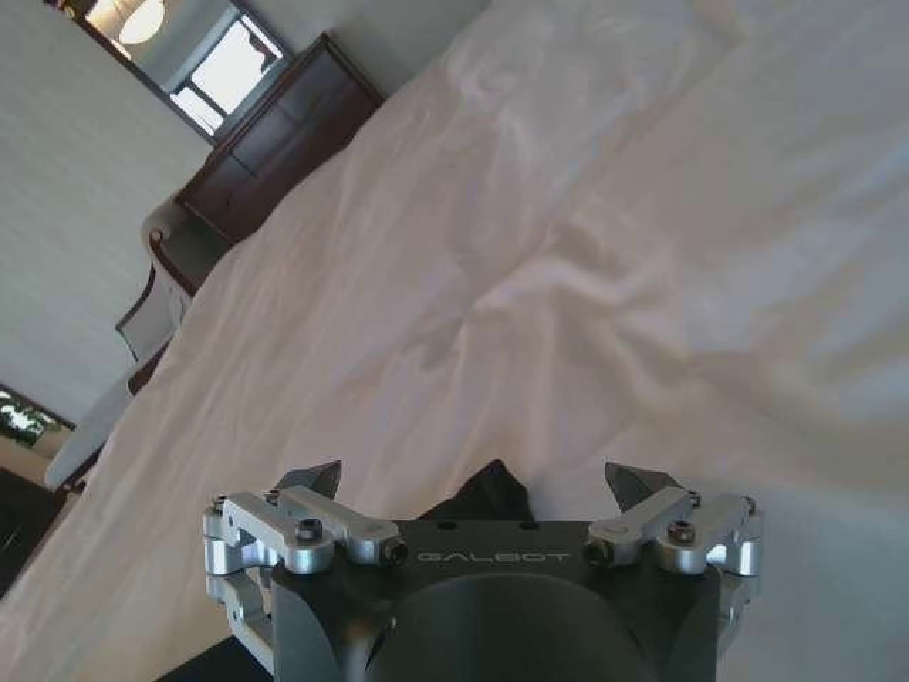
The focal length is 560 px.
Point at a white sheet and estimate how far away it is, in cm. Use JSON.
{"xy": [614, 237], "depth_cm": 33.2}
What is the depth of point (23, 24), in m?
2.846
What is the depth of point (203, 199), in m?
2.947
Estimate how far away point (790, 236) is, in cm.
23.2
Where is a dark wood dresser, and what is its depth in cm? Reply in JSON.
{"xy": [307, 117], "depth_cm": 279.4}
